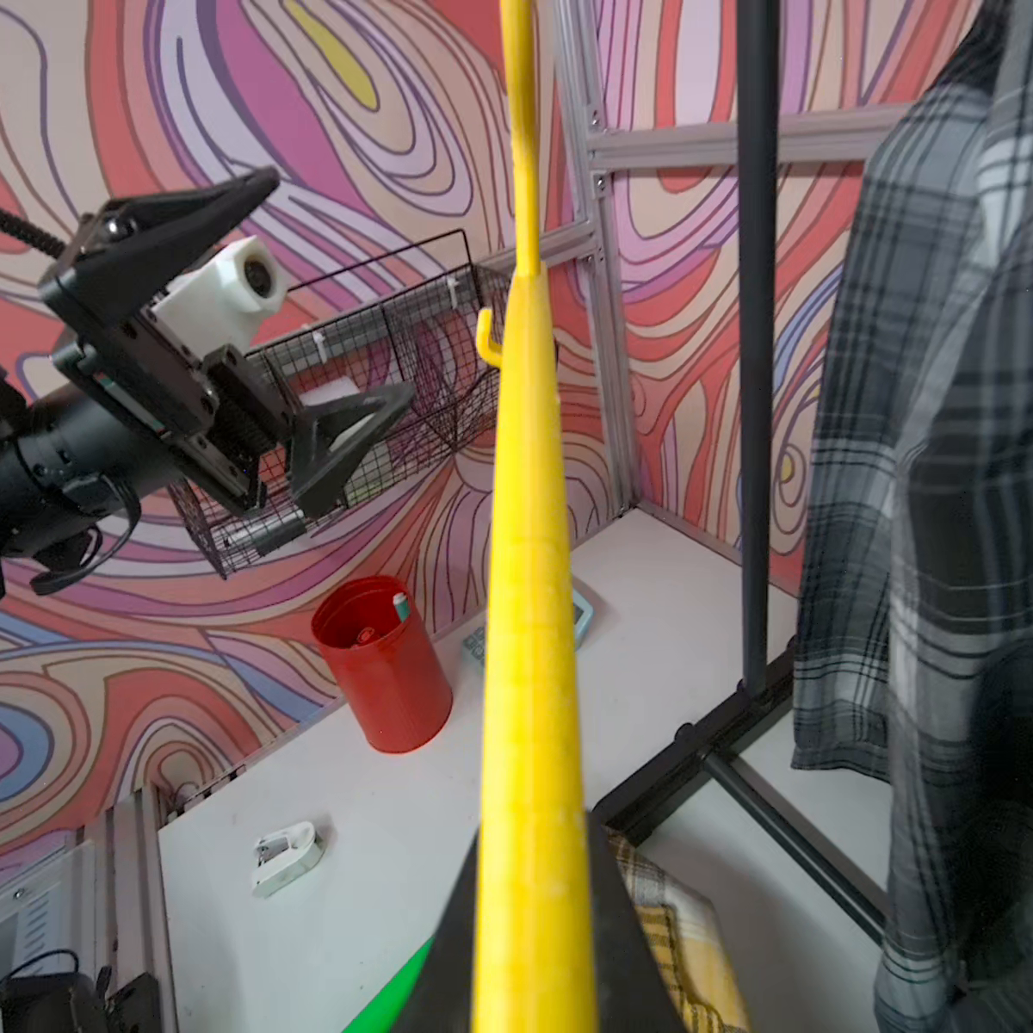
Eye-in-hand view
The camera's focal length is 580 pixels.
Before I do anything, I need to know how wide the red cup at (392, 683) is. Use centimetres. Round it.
In reality, the red cup at (392, 683) is 10 centimetres wide.

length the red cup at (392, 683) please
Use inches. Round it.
The span of the red cup at (392, 683) along its longest direction is 7 inches.

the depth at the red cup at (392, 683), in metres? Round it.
From where the picture was taken, the red cup at (392, 683) is about 0.58 metres away.

